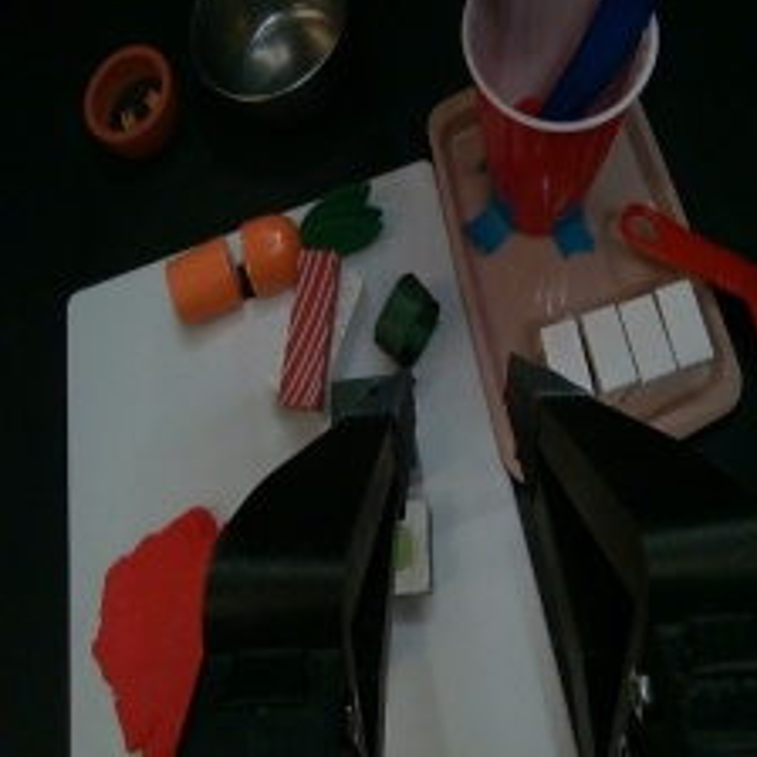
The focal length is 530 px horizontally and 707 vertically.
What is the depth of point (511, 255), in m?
0.35
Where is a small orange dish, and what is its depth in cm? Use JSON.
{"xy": [140, 99], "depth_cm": 39.8}
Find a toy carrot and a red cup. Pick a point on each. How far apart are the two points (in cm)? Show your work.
Toy carrot: at (251, 268), depth ≈ 32.9 cm
Red cup: at (552, 65), depth ≈ 32.5 cm
Difference across the image ≈ 20.8 cm
Depth difference = 32.9 − 32.5 = 0.4 cm
Distance = √(difference across the image² + depth difference²) = √(20.8² + 0.4²) = 20.8 cm
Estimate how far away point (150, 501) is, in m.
0.32
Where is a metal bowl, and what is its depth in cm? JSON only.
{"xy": [272, 11], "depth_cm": 40.7}
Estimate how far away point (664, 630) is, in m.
0.07
